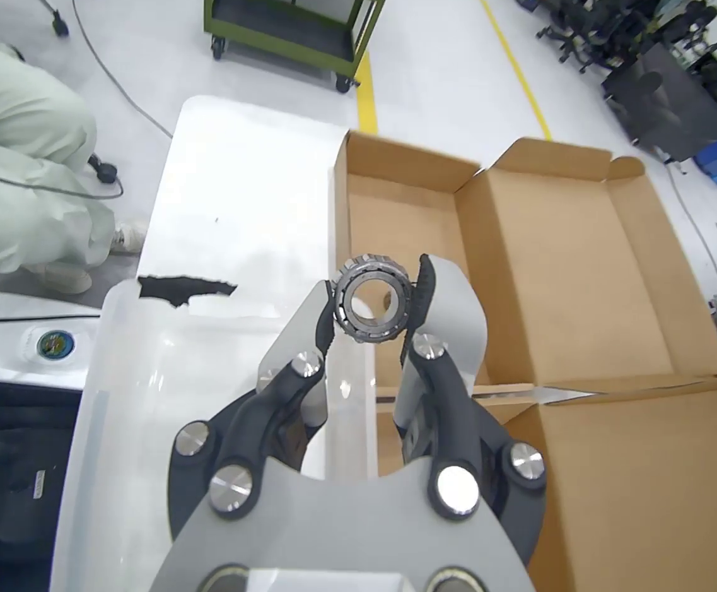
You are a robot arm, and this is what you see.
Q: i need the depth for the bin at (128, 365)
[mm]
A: About 273 millimeters.
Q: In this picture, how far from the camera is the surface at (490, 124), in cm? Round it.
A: Depth: 173 centimeters.
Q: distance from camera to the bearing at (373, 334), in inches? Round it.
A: Roughly 5 inches from the viewpoint.
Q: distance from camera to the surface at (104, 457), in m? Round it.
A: About 0.25 meters from the camera.
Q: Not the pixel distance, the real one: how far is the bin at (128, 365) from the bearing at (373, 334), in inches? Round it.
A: Close to 10 inches.
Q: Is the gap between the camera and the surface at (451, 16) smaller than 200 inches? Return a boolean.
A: true
